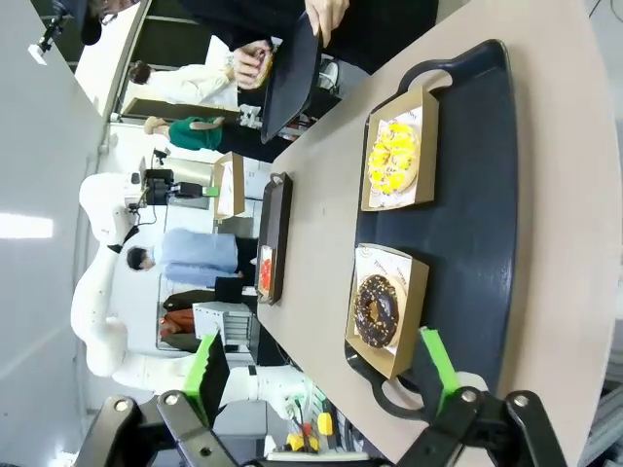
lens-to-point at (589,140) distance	21.0 cm
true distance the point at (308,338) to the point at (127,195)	53.3 cm
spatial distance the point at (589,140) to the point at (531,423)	24.0 cm
